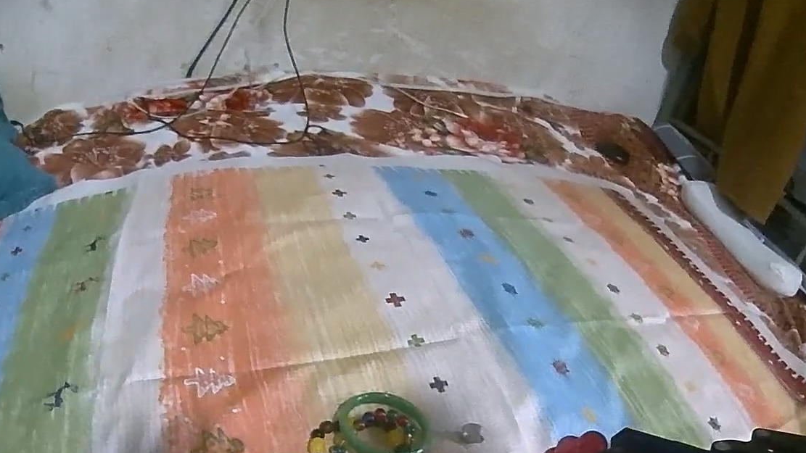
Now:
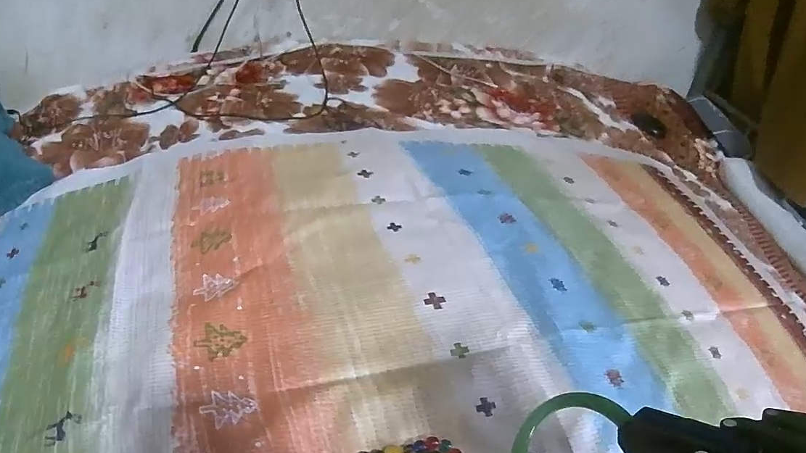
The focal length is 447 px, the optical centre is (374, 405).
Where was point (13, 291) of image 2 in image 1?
[17, 283]
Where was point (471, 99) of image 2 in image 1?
[441, 128]
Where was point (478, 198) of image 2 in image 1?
[441, 216]
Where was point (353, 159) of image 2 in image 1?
[329, 181]
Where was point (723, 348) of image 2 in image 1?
[672, 347]
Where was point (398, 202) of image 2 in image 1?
[368, 218]
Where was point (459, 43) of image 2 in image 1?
[434, 76]
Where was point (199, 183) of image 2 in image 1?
[189, 197]
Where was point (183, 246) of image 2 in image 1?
[174, 250]
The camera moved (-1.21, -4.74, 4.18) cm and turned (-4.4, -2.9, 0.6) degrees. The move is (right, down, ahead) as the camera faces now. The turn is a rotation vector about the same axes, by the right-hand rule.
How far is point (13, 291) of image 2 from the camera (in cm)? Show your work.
Same point in image 1: (17, 283)
Lens distortion: too large to triangulate
Estimated depth ≈ 36.3 cm
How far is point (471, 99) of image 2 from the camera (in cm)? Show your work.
Same point in image 1: (441, 128)
Lens distortion: too large to triangulate
Estimated depth ≈ 68.3 cm
